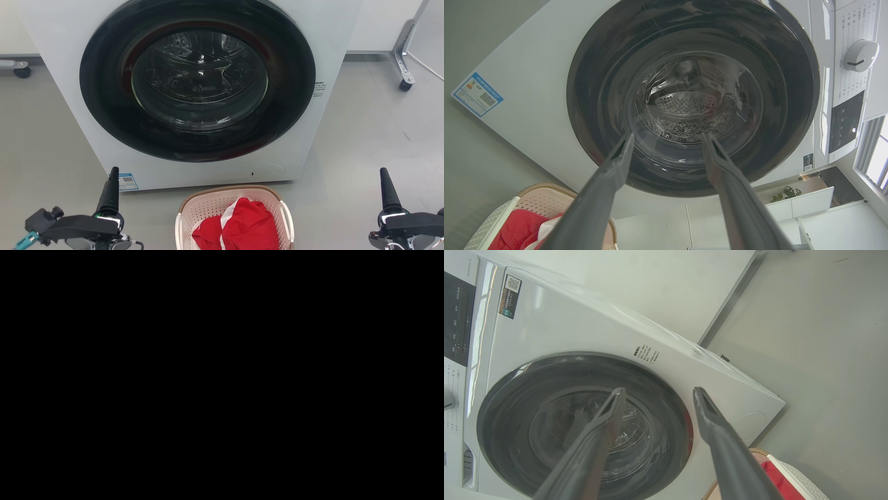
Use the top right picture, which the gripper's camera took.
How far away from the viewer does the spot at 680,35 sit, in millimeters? 248mm.
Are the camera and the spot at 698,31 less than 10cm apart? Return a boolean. False
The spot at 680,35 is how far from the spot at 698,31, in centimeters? 2.6cm.
